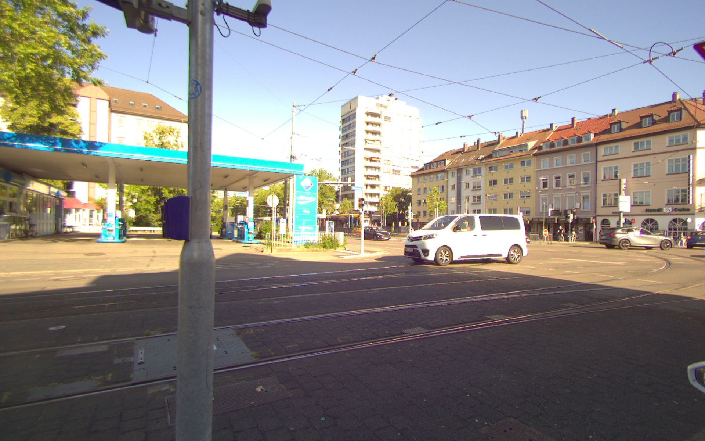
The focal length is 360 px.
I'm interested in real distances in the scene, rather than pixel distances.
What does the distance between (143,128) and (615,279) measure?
2209 inches

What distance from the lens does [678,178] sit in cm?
4627

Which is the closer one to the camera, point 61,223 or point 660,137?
point 61,223

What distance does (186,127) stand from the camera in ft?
5.54

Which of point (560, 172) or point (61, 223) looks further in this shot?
point (560, 172)

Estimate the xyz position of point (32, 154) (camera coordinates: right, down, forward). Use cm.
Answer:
(-1779, -363, 1991)

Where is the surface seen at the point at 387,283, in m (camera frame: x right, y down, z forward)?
(0.75, 1.34, 8.32)

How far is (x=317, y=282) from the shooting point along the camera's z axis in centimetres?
809

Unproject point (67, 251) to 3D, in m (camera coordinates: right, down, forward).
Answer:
(-11.94, 1.14, 14.98)

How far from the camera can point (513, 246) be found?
1409cm

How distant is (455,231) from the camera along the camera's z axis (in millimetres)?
13163

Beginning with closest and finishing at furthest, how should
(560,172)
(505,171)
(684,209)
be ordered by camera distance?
1. (684,209)
2. (560,172)
3. (505,171)

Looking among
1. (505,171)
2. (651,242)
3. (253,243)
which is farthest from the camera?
(505,171)

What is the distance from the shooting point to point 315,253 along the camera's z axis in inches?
675

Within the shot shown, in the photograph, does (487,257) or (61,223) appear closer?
(487,257)

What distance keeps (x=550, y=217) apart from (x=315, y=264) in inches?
2262

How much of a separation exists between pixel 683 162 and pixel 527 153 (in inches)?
870

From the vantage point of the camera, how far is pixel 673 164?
4932 centimetres

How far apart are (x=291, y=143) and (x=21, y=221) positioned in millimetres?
19195

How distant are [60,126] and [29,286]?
2239 inches

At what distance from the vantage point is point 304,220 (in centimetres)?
1985

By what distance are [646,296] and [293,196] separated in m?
15.7

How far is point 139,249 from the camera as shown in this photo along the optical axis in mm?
16563
